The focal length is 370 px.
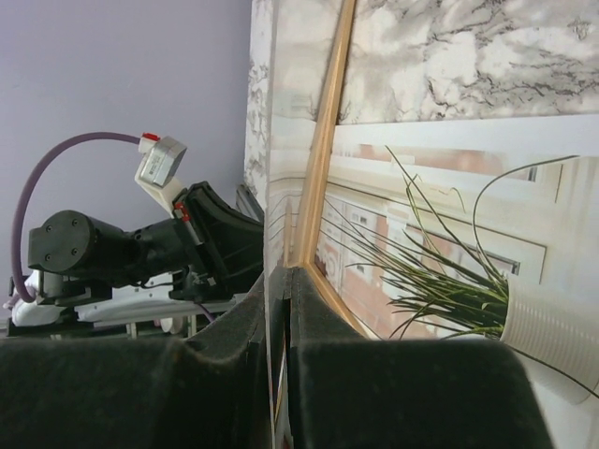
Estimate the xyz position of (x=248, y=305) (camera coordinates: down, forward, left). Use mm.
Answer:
(21, 99, 14)

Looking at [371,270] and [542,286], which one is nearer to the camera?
[542,286]

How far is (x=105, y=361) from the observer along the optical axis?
33 mm

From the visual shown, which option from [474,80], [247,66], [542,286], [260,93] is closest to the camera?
[542,286]

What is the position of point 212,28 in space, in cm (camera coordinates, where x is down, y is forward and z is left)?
(-37.1, 68.3, 16.7)

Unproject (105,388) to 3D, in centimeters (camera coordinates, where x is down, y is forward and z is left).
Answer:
(1.4, 3.1, 1.7)

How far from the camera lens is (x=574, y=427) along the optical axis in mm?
156

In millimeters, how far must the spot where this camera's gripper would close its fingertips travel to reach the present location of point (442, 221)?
122

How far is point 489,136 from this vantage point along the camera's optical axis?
7.53 inches

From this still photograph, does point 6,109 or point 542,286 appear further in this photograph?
point 6,109

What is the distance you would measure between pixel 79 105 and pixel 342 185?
1.872 ft

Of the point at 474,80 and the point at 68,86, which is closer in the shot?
the point at 474,80

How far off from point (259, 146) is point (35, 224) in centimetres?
47.8

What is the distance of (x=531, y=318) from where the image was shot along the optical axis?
172mm

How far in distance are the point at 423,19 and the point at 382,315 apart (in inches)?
8.41

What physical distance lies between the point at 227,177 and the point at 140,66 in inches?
10.65

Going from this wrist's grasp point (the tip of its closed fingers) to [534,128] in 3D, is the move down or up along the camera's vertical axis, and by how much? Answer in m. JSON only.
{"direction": "up", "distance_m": 0.065}

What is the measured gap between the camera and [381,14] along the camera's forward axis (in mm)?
281

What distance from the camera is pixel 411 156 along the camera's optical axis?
0.250 metres

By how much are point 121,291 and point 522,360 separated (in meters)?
0.544

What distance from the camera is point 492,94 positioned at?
0.629ft

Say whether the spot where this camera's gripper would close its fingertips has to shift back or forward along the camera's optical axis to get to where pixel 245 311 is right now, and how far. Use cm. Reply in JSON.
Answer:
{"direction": "back", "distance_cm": 5.5}

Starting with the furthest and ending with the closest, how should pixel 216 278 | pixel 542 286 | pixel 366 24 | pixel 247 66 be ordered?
pixel 247 66 > pixel 216 278 > pixel 366 24 > pixel 542 286

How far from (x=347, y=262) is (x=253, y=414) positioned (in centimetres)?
28.4

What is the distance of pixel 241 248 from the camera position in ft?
1.312

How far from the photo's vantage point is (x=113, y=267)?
36.4cm

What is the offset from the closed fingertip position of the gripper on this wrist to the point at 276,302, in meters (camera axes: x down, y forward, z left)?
(0.002, -0.042, 0.001)
